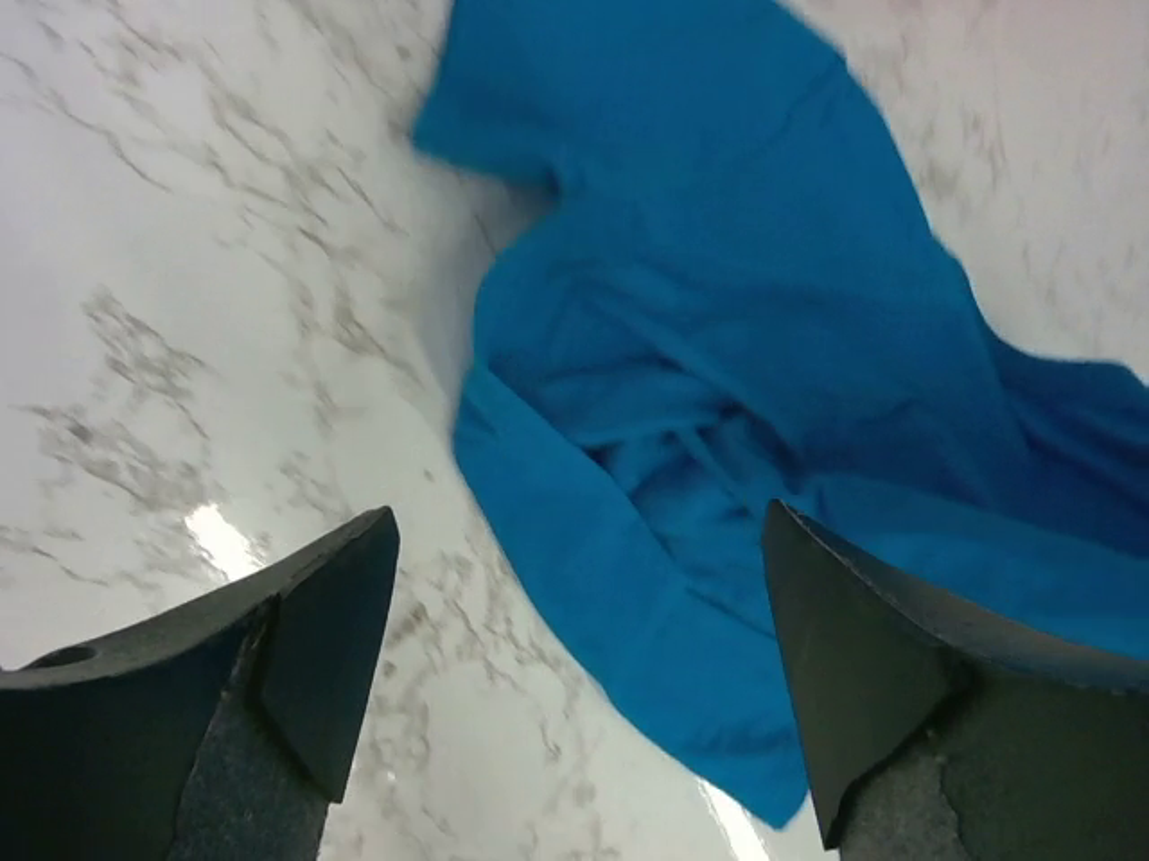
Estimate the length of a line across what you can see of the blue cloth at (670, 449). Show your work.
Real span ≈ 29.4 cm
Endpoints: (523, 585), (924, 216)
Span in the image = √((924 − 523)² + (585 − 216)²) = 545 px
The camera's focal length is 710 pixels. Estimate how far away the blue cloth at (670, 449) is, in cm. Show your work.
Distance from the camera = focal length × real span / span in the image = 710 × 29.4 / 545 = 38.3 cm
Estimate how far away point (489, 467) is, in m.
0.32
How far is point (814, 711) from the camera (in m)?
0.12
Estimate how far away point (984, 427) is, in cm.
39.7
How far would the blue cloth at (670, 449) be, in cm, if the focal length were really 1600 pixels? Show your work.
Distance from the camera = focal length × real span / span in the image = 1600 × 29.4 / 545 = 86.3 cm
